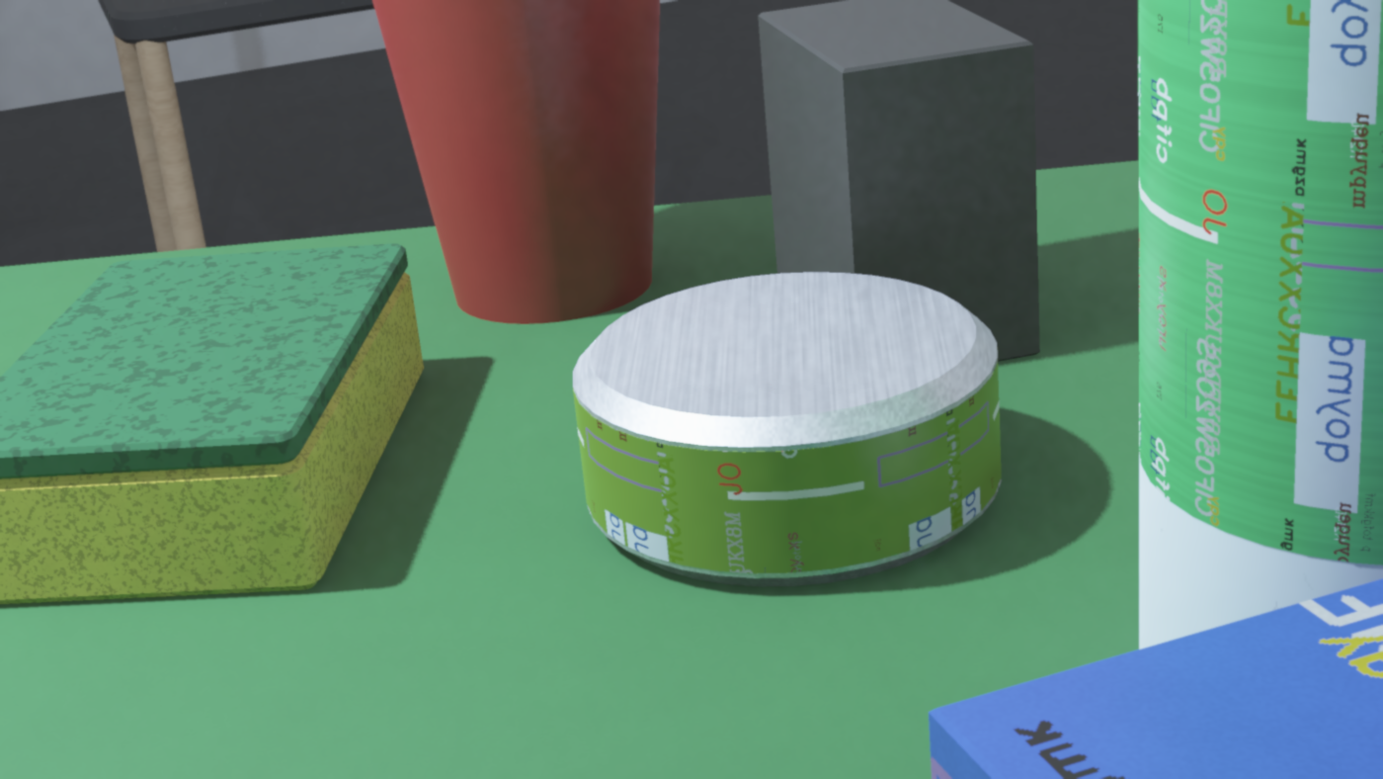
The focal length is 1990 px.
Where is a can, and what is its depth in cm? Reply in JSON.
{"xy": [789, 427], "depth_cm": 36.1}
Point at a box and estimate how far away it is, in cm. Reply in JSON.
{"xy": [907, 153], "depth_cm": 44.2}
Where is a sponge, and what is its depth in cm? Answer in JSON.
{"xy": [203, 423], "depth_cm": 38.6}
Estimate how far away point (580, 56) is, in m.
0.485
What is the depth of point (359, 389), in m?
0.428
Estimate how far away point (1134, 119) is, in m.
2.854
